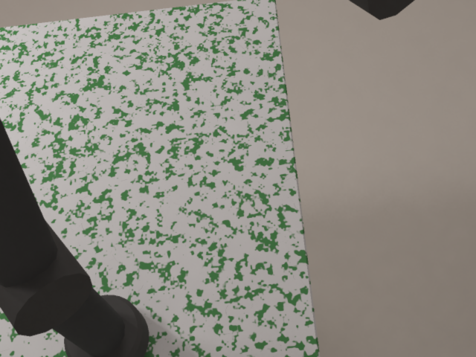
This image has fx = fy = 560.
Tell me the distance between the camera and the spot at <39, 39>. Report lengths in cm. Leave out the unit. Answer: 80.4
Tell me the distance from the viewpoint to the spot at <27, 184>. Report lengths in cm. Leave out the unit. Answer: 32.7
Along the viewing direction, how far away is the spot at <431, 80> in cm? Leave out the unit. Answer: 178.1
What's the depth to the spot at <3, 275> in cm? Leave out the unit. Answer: 35.8
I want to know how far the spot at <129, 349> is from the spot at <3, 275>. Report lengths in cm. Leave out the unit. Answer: 20.7
